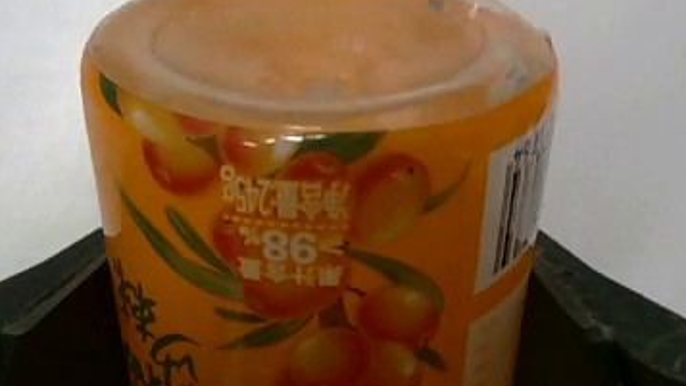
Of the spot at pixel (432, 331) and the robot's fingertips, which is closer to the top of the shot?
the robot's fingertips

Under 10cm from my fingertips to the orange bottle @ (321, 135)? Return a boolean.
true

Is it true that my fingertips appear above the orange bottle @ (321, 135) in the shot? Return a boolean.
false

